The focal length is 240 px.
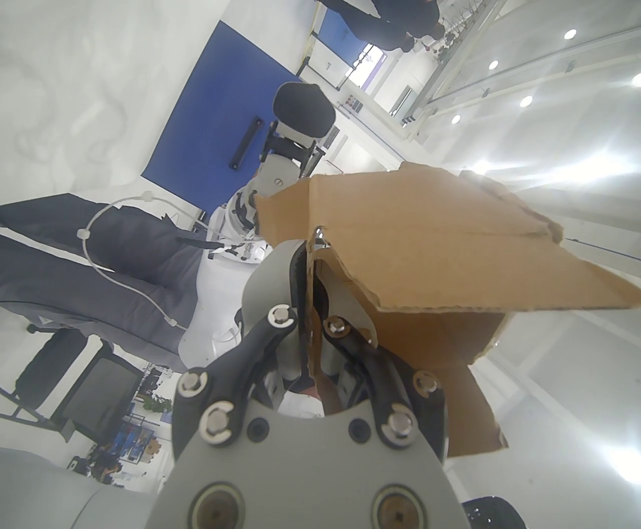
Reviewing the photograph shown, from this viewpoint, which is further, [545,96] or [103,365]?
[545,96]

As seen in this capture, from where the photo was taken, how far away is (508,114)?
437.5 centimetres

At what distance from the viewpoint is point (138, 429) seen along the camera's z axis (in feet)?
13.623

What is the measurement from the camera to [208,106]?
0.549 meters

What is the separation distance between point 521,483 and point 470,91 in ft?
23.923

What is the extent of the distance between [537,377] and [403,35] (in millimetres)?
5335

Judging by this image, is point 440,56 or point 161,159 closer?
point 161,159

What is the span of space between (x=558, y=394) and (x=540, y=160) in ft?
12.529

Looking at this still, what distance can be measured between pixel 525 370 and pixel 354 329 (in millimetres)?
5255

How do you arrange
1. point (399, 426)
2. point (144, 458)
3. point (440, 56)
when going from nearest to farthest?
point (399, 426)
point (144, 458)
point (440, 56)

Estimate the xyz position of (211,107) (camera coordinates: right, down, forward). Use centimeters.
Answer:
(-23.6, -37.1, 55.0)

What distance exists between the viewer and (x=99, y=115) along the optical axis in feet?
0.953

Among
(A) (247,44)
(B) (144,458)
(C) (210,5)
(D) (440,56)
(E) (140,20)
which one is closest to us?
(E) (140,20)

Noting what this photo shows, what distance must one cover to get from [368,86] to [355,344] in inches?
292.55

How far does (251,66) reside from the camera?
21.03 inches

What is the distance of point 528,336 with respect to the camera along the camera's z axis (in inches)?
145.49

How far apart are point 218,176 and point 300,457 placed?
0.667 m

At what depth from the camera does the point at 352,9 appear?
301.2 cm

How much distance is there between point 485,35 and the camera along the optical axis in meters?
4.500

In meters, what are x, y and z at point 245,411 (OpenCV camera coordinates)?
(-0.018, 0.041, 0.065)

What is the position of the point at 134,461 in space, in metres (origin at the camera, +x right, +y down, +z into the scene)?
(-3.308, 3.685, 4.150)

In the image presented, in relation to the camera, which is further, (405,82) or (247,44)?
(405,82)

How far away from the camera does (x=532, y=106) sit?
3.966 meters
